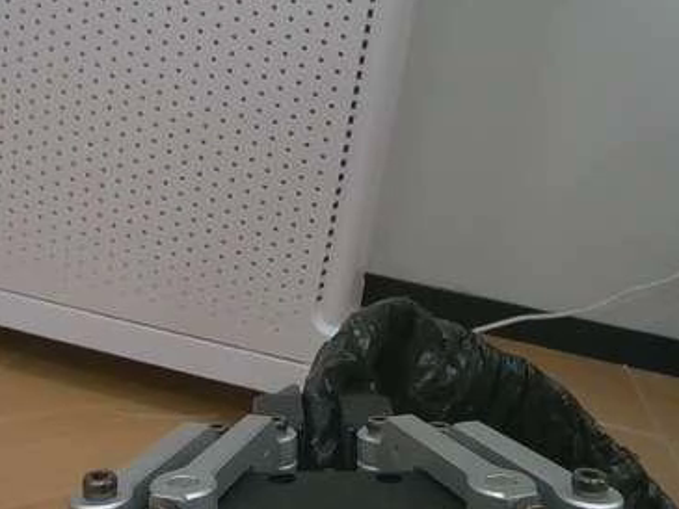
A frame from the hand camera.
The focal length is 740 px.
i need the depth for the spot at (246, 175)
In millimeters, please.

About 714 millimeters.

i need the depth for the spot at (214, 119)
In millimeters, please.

About 704 millimeters.

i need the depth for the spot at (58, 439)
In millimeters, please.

About 719 millimeters.

